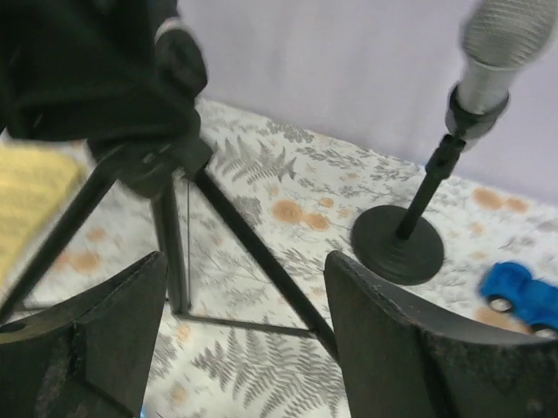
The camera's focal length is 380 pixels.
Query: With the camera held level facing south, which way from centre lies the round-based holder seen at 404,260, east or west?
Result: West
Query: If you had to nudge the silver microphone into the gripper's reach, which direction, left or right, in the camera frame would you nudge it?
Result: Left
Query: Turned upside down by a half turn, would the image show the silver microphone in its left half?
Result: Yes
